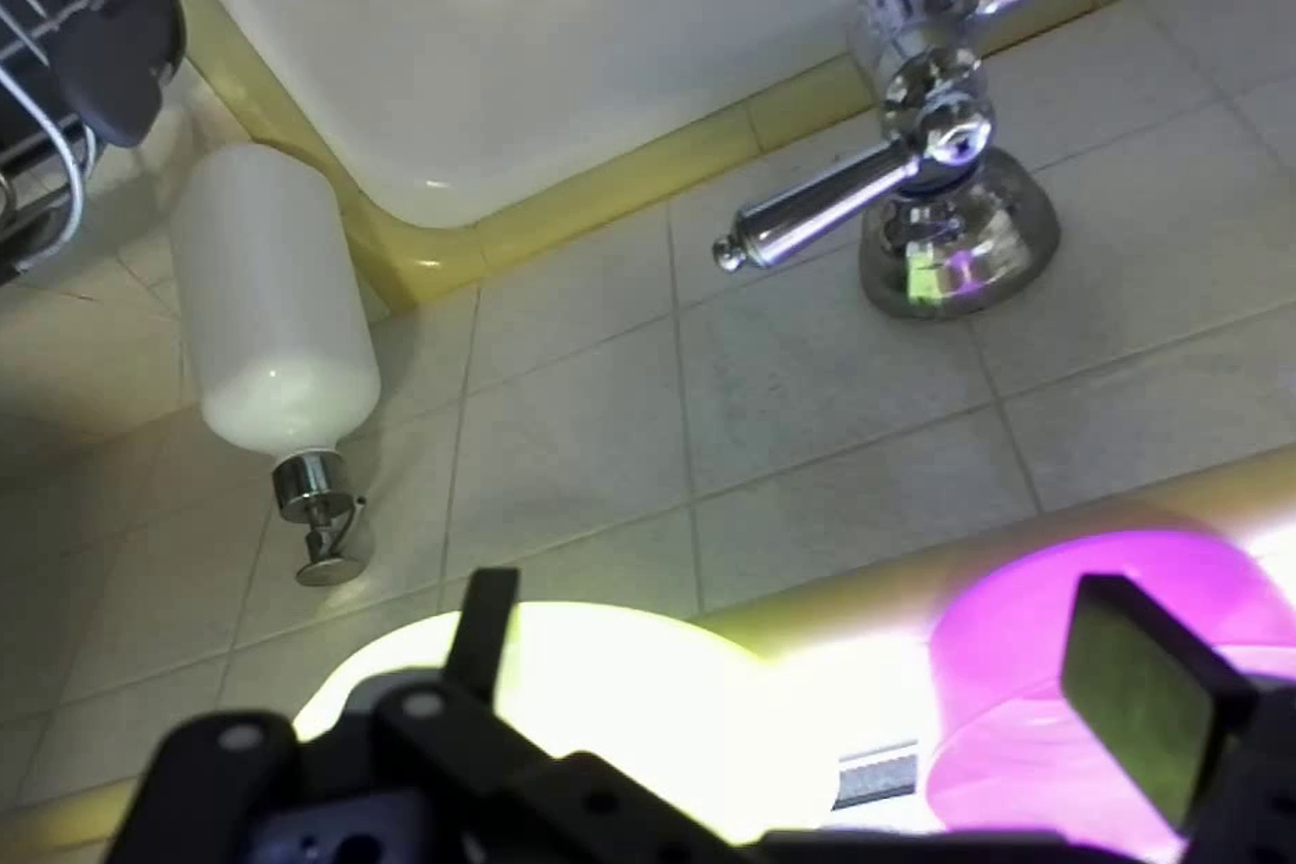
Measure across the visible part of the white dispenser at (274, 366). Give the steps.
True size ≈ 7.3 cm
Endpoints: (199, 383), (370, 346)
Size in pixels = √((370 − 199)² + (383 − 346)²) = 175 px
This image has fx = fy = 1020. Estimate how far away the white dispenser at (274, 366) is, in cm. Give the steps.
Distance from the camera = focal length × true size ÷ size in pixels = 1020 × 7.3 ÷ 175 = 42.5 cm
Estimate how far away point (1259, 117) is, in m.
0.353
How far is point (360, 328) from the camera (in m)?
0.457
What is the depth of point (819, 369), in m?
0.378
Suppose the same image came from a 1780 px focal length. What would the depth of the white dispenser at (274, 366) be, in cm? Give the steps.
Distance from the camera = focal length × true size ÷ size in pixels = 1780 × 7.3 ÷ 175 = 74.3 cm
